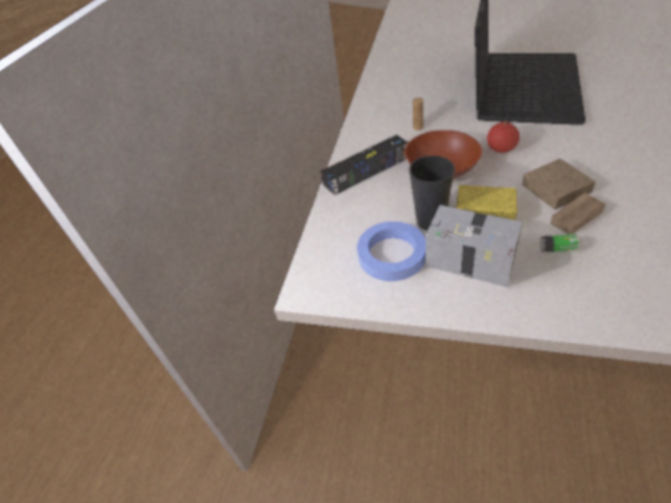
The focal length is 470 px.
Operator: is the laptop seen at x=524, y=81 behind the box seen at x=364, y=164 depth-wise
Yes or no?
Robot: Yes.
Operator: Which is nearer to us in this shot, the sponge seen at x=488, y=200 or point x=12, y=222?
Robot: The sponge seen at x=488, y=200.
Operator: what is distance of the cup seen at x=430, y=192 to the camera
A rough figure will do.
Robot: 29 inches.
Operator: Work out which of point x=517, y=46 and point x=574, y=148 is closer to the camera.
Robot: Point x=574, y=148.
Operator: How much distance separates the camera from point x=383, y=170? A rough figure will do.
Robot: 36 inches.
